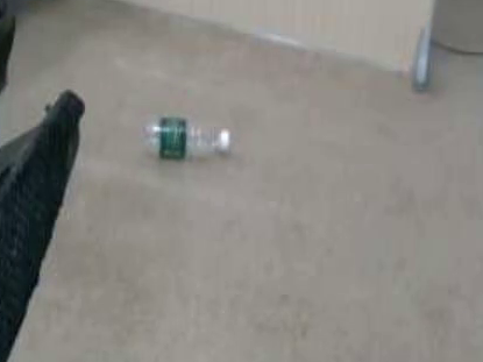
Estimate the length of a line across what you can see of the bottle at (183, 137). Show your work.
Physical size ≈ 17.0 cm
Endpoints: (146, 137), (231, 137)
Size in pixels = 231 - 146 = 85 px
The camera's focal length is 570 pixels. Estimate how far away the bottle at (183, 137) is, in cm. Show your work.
Depth = focal length × physical size / size in pixels = 570 × 17.0 / 85 = 114.0 cm
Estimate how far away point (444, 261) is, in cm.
100.4
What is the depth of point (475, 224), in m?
1.124
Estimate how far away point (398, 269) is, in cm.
96.5
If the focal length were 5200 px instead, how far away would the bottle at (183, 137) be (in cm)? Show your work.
Depth = focal length × physical size / size in pixels = 5200 × 17.0 / 85 = 1040.0 cm
